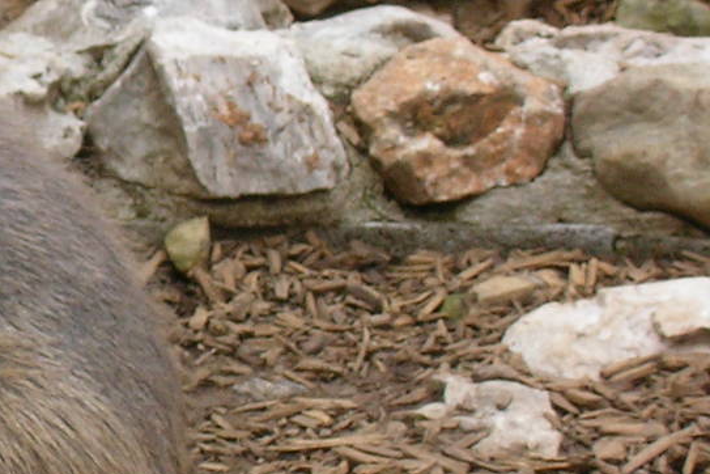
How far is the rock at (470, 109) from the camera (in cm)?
612.5
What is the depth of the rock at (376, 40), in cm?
687.6
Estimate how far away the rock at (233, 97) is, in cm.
581.4
